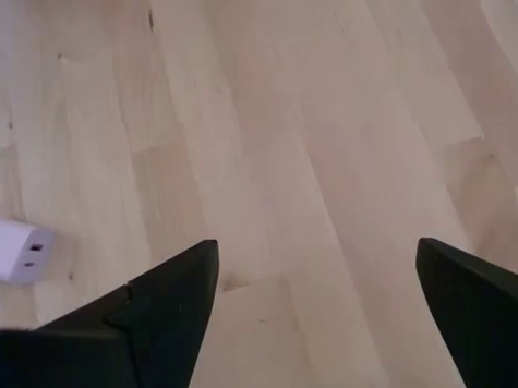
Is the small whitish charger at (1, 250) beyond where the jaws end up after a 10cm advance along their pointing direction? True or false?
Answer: true
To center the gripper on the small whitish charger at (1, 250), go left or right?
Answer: left
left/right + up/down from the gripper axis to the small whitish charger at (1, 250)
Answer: left: 21.6cm, then down: 6.9cm
